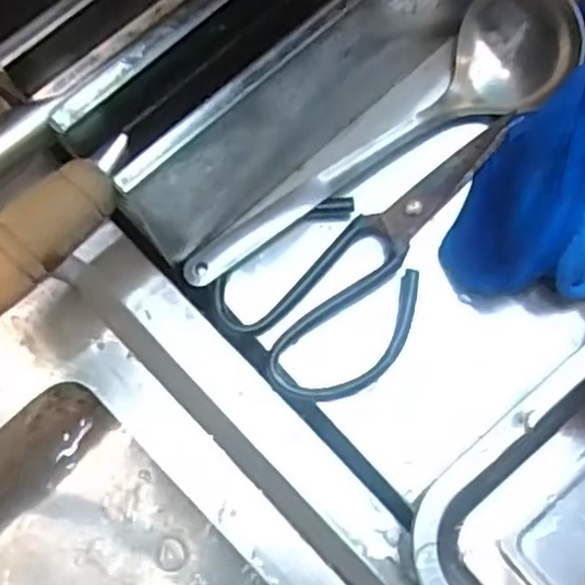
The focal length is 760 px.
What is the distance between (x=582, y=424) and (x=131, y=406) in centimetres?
23.6

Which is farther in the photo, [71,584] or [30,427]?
[71,584]

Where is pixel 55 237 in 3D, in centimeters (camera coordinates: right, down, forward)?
(-9.4, -2.2, 30.8)

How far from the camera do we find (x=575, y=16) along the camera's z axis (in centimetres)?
38.2

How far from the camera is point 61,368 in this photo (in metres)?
0.41

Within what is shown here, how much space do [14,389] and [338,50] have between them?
0.802 ft

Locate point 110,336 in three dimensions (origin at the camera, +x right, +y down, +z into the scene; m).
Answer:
(-0.097, 0.024, 0.409)

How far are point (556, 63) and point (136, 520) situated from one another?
0.38 metres

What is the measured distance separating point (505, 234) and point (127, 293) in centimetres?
20.0

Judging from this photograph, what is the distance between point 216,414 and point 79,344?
83 mm

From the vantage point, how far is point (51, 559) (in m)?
0.51

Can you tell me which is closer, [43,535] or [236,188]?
[236,188]

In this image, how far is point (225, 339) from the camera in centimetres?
39.8

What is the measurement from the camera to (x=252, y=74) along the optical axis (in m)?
0.31

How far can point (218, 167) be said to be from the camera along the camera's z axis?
0.40 meters

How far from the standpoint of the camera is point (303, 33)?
311mm

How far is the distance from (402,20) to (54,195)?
0.684 ft

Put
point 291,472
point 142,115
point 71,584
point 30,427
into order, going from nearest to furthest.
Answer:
point 142,115, point 291,472, point 30,427, point 71,584

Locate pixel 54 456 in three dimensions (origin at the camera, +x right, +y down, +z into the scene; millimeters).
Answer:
(-159, 110, 513)

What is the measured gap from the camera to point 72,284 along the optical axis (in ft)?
1.36

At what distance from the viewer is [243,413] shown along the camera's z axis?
1.288ft

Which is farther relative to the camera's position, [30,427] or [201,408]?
[30,427]

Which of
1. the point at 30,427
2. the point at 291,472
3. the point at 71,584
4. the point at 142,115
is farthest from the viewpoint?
the point at 71,584
